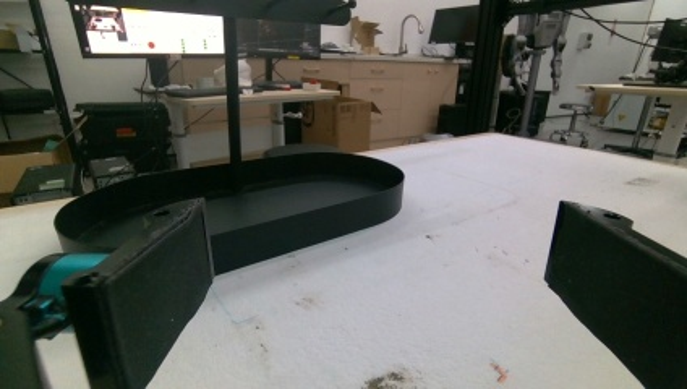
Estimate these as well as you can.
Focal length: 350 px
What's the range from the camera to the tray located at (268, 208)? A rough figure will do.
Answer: 14 inches
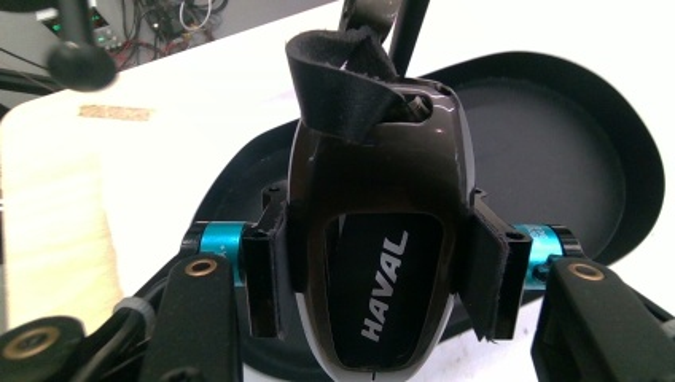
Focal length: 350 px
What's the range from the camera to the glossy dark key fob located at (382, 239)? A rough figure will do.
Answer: 3 inches
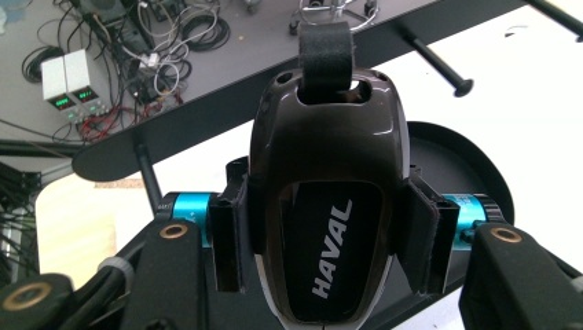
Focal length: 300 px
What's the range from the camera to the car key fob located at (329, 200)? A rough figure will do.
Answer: 3 inches
